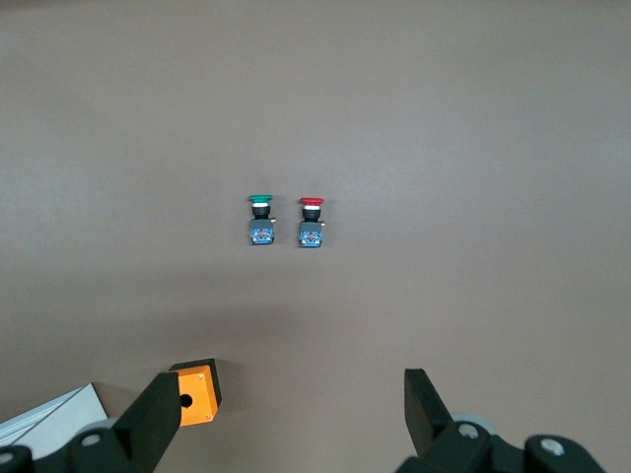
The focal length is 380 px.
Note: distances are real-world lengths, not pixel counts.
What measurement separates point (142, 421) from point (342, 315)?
53.6 cm

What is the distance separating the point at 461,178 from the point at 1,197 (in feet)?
2.480

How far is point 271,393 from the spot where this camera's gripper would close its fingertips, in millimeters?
530

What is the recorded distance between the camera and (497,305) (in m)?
0.641

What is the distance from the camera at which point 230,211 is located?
2.053 feet

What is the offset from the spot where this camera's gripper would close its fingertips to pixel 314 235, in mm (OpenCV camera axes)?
(5, -65, 437)

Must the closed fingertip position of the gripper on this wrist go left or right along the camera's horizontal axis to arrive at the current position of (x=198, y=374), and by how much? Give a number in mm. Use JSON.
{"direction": "left", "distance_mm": 171}

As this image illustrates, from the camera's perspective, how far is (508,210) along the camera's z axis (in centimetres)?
63.0

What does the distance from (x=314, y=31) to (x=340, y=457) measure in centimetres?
71.6

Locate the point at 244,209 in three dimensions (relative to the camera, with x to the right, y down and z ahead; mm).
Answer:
(-121, -47, 626)

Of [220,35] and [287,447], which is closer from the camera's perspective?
[220,35]

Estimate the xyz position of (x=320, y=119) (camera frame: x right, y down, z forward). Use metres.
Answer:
(0.005, -0.191, 0.616)

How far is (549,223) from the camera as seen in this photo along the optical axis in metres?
0.632

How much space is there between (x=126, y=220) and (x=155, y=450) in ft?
1.869

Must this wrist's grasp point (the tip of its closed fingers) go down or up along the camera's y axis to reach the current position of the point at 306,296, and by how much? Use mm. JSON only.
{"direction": "down", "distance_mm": 37}

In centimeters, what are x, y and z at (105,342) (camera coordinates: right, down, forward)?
(-35.8, 17.6, 63.8)

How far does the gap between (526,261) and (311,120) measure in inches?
16.89

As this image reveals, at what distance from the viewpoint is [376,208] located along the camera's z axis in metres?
0.628

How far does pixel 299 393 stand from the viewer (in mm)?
648

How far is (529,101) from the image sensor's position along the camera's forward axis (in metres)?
0.617

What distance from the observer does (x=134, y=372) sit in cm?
64.2

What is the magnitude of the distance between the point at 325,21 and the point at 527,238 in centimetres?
48.6

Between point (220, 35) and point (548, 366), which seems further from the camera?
point (548, 366)

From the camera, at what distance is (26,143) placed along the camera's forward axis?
61.4cm
